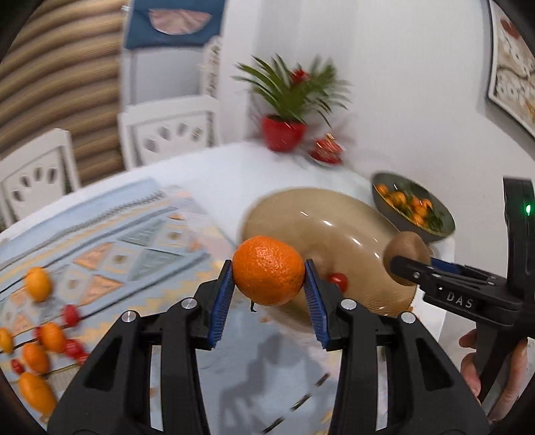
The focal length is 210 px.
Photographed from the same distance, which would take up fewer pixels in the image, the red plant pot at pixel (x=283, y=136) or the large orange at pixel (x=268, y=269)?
the large orange

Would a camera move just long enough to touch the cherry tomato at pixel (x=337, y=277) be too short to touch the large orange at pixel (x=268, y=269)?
no

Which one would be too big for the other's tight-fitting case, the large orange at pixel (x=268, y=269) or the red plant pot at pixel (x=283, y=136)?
the red plant pot

